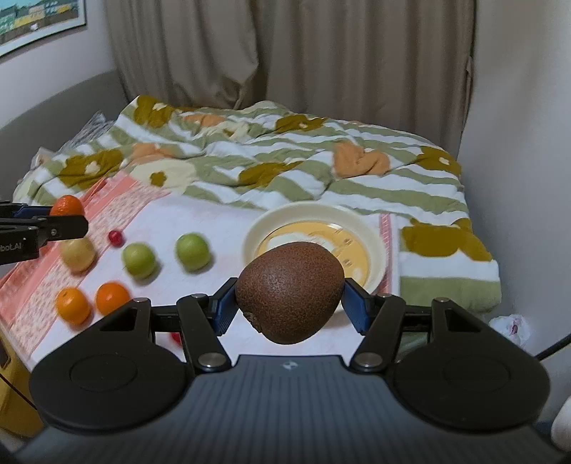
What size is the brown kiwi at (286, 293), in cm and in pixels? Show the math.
Real span ≈ 5.3 cm
Edges: (253, 327), (329, 251)
Span in pixels = sqrt((329 - 253)^2 + (327 - 251)^2) = 107 px
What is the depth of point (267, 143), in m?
1.060
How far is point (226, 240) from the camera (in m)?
0.415
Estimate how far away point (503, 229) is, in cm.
69.2
